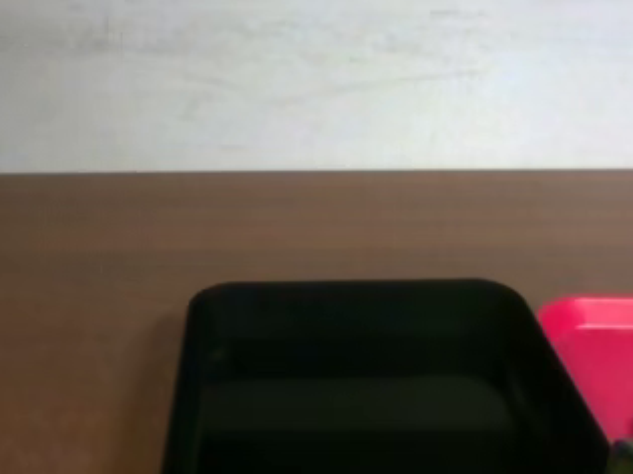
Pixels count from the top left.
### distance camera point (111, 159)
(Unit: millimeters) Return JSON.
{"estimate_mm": 621}

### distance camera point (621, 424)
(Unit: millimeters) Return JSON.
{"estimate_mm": 340}

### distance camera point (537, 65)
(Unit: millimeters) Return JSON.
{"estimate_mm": 597}

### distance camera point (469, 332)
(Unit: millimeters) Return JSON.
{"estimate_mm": 388}

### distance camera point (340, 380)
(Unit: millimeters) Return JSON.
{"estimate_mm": 367}

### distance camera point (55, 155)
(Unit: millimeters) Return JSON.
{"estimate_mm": 618}

